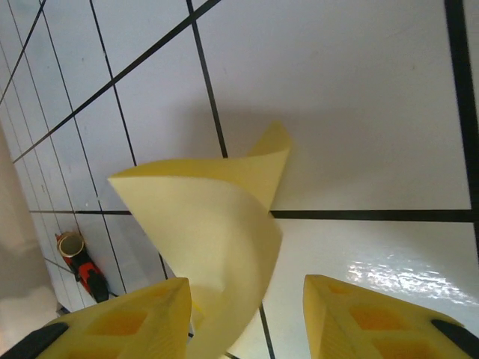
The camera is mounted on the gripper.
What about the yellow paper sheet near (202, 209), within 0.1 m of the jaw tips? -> yes
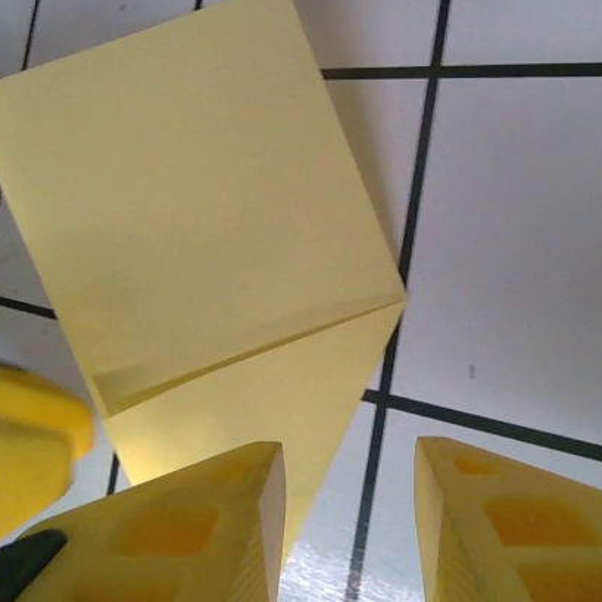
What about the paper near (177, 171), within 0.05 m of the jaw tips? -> no
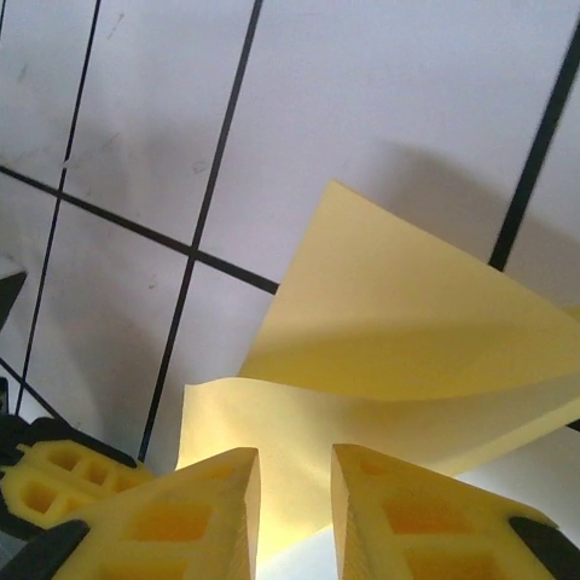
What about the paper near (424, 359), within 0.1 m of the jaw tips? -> yes
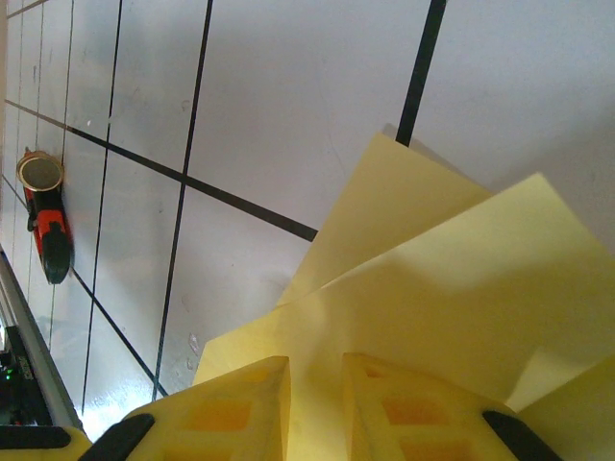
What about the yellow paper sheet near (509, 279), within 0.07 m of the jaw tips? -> yes
